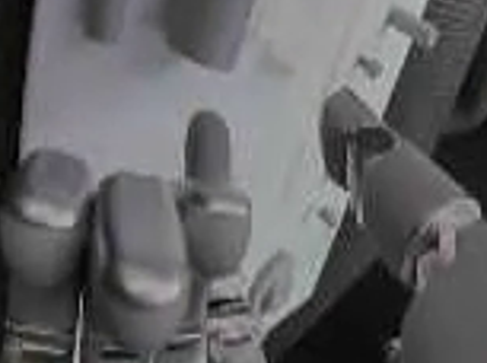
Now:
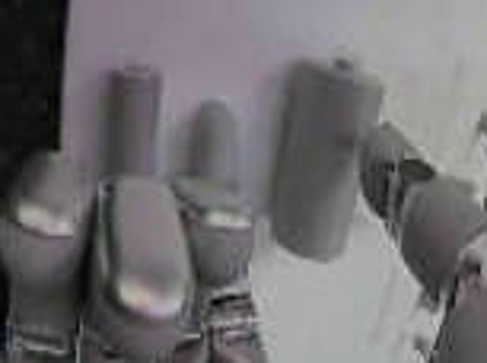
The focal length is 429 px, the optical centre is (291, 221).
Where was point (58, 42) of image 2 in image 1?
out of view
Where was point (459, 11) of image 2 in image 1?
out of view
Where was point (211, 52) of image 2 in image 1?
out of view
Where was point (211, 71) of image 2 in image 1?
out of view
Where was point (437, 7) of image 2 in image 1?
out of view
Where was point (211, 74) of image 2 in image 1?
out of view
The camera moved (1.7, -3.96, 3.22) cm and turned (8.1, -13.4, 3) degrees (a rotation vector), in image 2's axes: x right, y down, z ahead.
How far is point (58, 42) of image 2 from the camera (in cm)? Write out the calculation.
Match in image 1: out of view, so can't triangulate
Depth ~ 10.7 cm
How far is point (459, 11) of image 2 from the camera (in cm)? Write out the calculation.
Match in image 1: out of view, so can't triangulate
Depth ~ 24.7 cm
